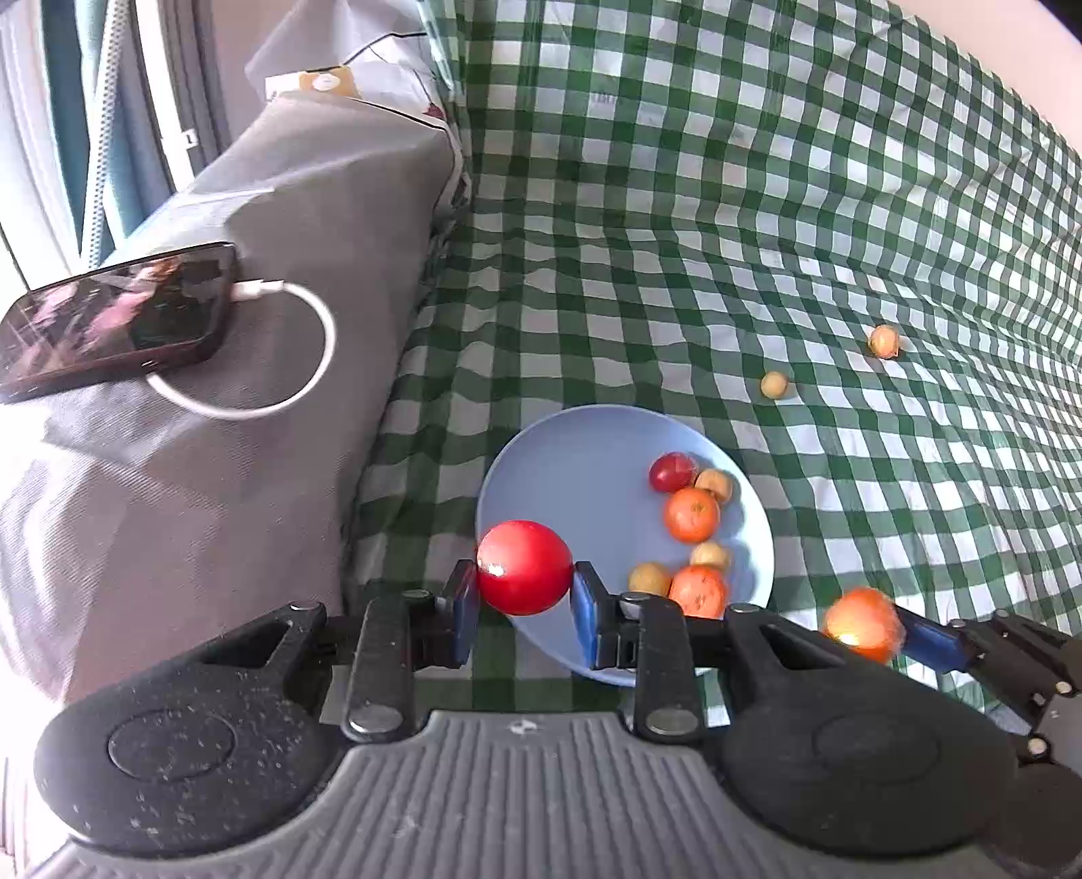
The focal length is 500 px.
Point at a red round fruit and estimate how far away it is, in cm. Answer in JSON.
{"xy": [524, 562], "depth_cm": 13.7}
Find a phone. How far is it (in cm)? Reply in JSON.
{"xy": [159, 312], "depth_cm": 16.7}
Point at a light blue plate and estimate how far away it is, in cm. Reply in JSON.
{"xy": [573, 474], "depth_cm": 33.0}
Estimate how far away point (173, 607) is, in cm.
13.8
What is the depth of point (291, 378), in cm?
20.7
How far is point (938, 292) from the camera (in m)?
0.550
